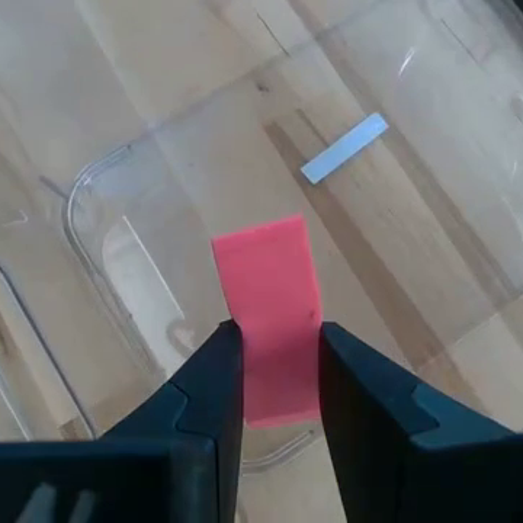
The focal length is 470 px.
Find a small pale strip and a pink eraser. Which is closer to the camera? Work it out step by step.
Small pale strip: pixel (343, 150), depth ~ 21.5 cm
Pink eraser: pixel (268, 342), depth ~ 9.9 cm
Comparison: 9.9 < 21.5
Answer: pink eraser
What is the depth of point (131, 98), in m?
0.219
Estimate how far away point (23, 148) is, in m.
0.212
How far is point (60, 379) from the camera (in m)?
0.193
